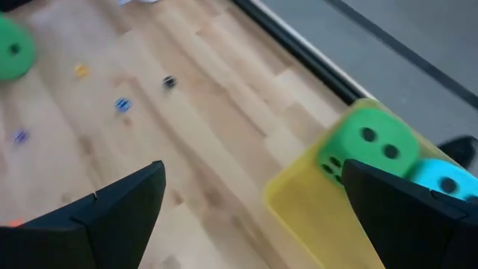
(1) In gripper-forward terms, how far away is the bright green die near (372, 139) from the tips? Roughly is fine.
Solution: 0.14 m.
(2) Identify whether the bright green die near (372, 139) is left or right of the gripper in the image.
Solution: The answer is right.
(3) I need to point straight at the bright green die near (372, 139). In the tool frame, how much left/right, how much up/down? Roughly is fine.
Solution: You'd move 0.13 m to the right and 0.04 m down.
